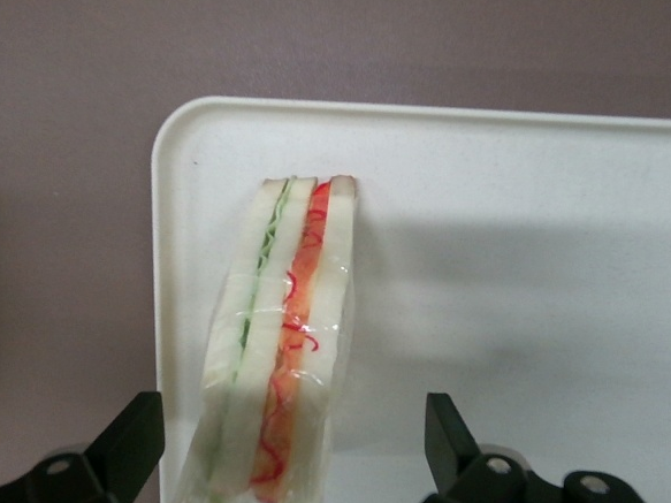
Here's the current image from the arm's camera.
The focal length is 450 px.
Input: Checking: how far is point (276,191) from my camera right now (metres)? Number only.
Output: 0.212
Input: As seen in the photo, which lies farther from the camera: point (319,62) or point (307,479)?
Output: point (319,62)
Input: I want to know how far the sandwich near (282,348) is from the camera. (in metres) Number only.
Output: 0.154
